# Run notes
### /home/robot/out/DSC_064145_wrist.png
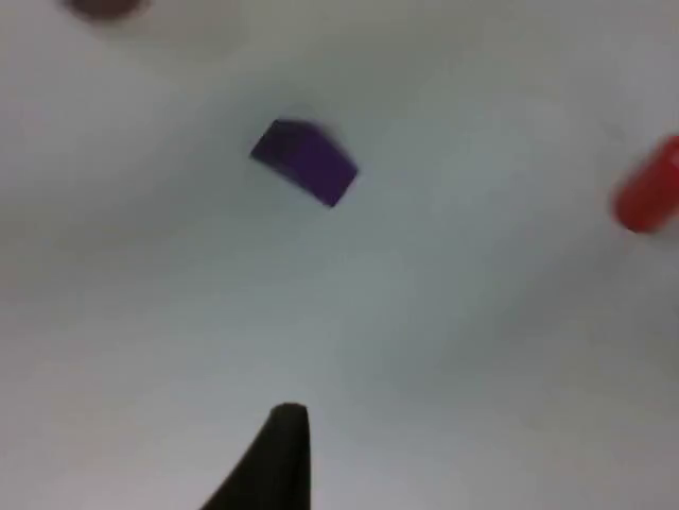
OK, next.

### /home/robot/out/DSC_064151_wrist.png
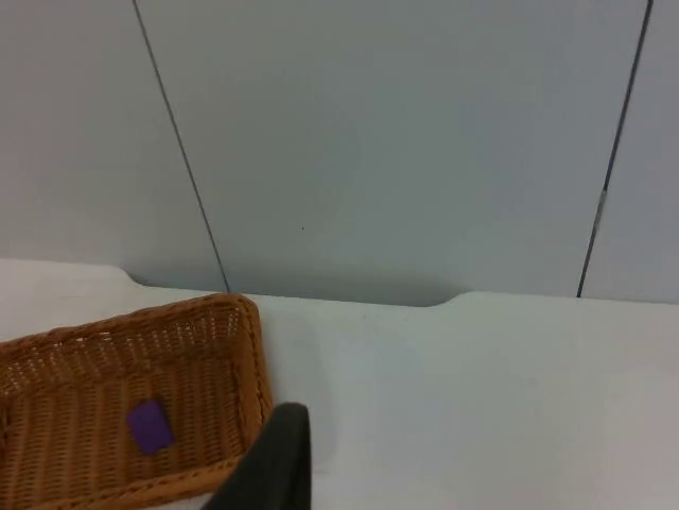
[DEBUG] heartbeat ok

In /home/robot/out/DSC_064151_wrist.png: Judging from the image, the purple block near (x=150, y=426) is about 4.7 cm long.
